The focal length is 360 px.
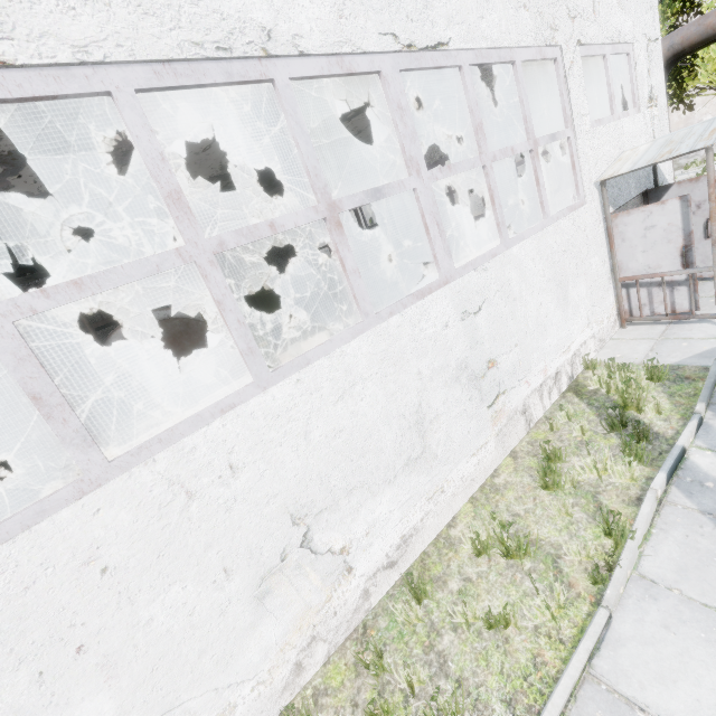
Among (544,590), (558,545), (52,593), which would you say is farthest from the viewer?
(558,545)

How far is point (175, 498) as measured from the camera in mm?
2688

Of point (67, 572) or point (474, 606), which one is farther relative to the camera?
point (474, 606)

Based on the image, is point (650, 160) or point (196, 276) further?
point (196, 276)

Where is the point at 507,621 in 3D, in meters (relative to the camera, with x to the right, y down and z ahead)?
(1.33, 2.35, 3.20)

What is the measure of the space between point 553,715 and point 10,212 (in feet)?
41.2

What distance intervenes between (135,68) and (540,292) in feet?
18.1

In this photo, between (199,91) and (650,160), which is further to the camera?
(650,160)

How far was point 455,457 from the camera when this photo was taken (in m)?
4.57

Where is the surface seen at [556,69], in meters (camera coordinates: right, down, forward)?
(3.23, -4.68, 5.82)

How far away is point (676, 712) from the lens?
2.38m

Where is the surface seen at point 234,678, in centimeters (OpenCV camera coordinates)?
(-104, 269, 300)

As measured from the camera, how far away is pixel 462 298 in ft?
14.9

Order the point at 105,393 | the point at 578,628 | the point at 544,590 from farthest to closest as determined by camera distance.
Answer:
1. the point at 105,393
2. the point at 544,590
3. the point at 578,628

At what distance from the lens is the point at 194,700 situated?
2.82 m

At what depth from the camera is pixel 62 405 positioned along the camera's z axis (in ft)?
7.59

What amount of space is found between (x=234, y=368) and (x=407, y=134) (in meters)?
6.82

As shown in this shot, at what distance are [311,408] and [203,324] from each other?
6.62 metres

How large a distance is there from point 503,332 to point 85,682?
5379mm

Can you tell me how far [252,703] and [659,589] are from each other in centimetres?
362

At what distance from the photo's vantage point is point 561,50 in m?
5.77

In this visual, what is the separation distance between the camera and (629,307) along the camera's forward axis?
24.5 feet

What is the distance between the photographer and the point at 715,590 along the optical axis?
2.93 metres
